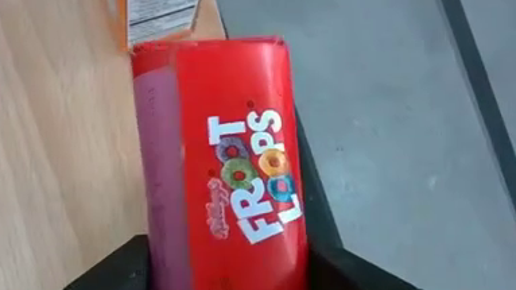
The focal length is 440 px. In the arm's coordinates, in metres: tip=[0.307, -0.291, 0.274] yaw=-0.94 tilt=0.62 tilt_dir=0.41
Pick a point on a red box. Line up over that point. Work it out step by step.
Red box: pixel (225, 193)
Going straight down, the gripper lands at: (238, 261)
Gap right in the picture ≈ -0.008 m
Gap up in the picture ≈ 0.013 m
Picture right, in the arm's axes = (cos(yaw), sin(yaw)) = (cos(-0.94), sin(-0.94)) = (0.590, -0.808)
Picture up, in the arm's axes = (-sin(yaw), cos(yaw)) = (0.808, 0.590)
Move = gap right × picture right + gap up × picture up = -0.008 × (0.590, -0.808) + 0.013 × (0.808, 0.590) = (0.006, 0.014) m
Target = tip + move = (0.307, -0.291) + (0.006, 0.014) = (0.313, -0.277) m
Distance to move = √(0.006² + 0.014²) = 0.015 m
Already lined up (within 0.02 m)? 0.015 < 0.02, so yes
